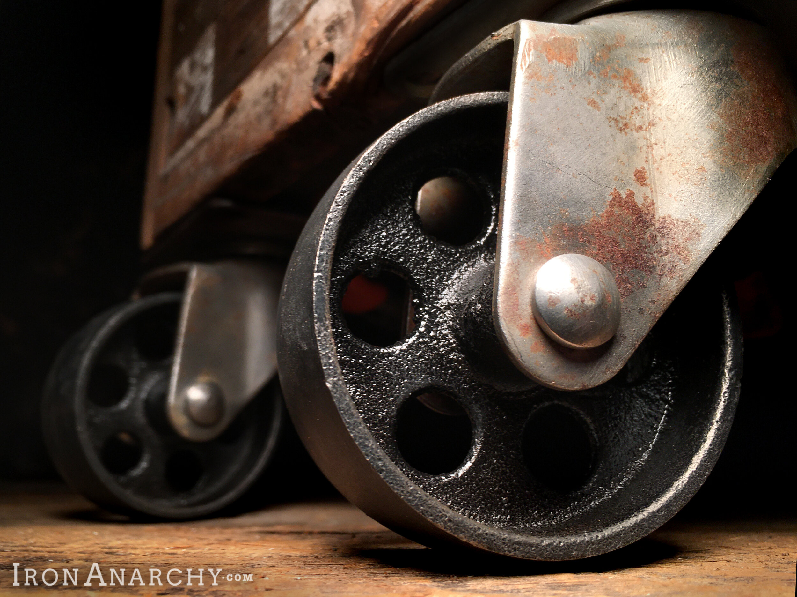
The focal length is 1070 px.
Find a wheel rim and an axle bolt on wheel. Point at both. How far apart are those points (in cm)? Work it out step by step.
Wheel rim: at (468, 365), depth ~ 23.9 cm
Axle bolt on wheel: at (576, 301), depth ~ 21.2 cm
Difference in the image plane ~ 2.4 cm
Depth difference = 23.9 - 21.2 = 2.7 cm
Total distance = sqrt(difference in the image plane**2 + depth difference**2) = sqrt(2.4**2 + 2.7**2) = 3.6 cm
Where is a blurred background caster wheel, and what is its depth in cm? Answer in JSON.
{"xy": [139, 426], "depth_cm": 37.2}
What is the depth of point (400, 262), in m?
0.245
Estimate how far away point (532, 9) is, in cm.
25.4
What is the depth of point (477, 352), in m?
0.238
